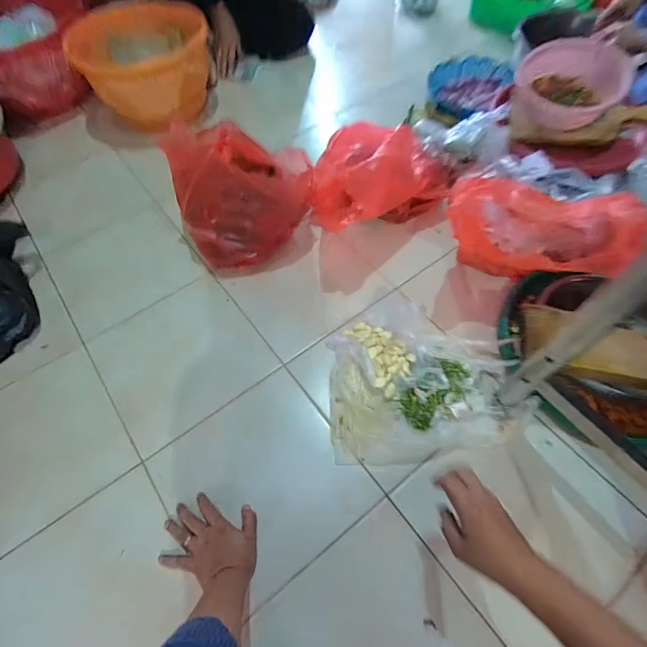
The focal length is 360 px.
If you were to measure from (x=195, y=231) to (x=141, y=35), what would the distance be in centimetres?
85.6

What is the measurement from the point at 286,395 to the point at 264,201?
0.397m

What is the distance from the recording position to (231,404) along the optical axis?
0.667m

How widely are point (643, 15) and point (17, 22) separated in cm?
185.1

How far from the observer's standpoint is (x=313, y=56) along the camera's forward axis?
131.5cm

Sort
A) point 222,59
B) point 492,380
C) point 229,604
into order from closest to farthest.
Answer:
point 229,604 → point 492,380 → point 222,59

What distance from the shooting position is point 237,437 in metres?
0.644

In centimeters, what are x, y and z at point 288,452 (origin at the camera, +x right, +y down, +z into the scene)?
(-6.4, 24.4, 66.8)

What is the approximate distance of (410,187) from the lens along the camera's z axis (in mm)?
763

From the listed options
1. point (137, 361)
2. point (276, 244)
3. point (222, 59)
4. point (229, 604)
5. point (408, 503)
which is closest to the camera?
point (229, 604)

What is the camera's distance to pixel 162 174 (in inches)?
40.53

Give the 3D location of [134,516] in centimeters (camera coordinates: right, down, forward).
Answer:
(-30.6, 31.4, 57.6)

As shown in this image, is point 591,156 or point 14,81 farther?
point 14,81

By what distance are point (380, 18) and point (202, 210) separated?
1.272m

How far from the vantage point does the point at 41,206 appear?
975mm

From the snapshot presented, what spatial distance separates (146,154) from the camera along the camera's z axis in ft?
3.362

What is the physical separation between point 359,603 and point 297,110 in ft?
4.203

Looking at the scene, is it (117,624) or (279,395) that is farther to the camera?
(279,395)

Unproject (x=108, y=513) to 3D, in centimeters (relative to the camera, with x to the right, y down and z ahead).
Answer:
(-35.3, 31.4, 58.4)

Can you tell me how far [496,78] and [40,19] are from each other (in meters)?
1.404

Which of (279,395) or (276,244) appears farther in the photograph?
(276,244)

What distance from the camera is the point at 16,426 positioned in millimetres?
684

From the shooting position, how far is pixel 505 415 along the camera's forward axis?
62.2 centimetres
